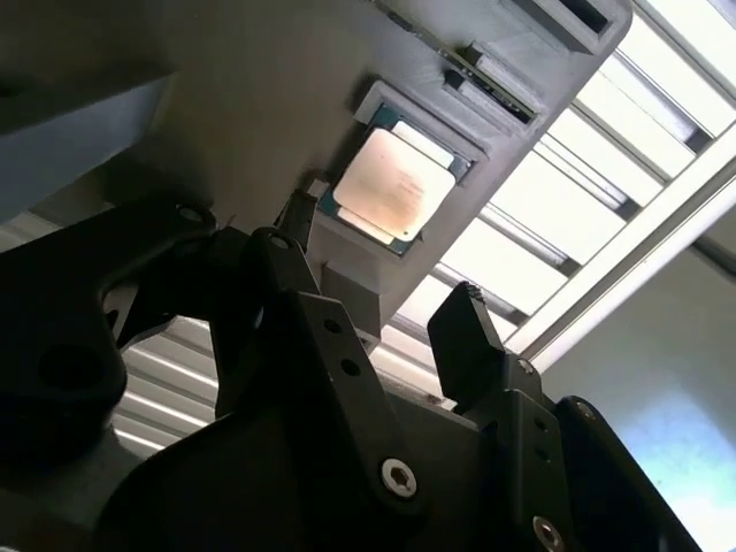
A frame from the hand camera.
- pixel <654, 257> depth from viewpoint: 9.3 in
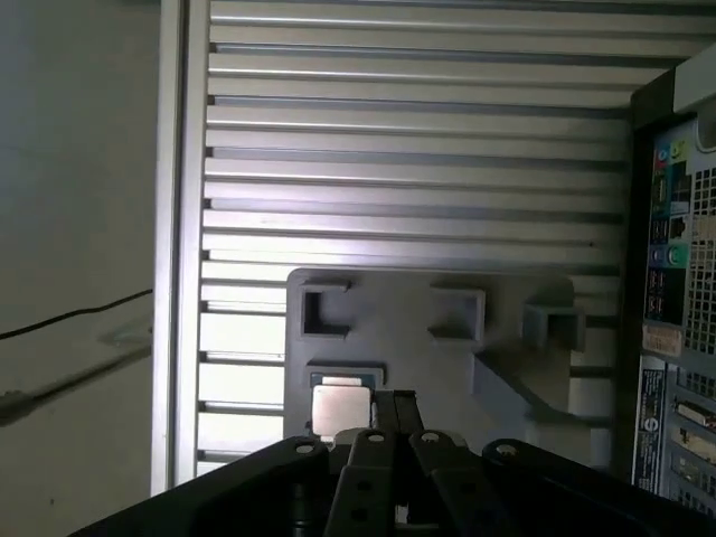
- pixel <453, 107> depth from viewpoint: 13.2 in
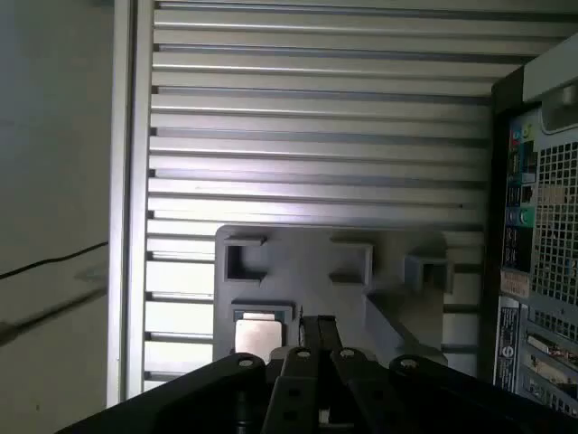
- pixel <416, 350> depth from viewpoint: 8.1 in
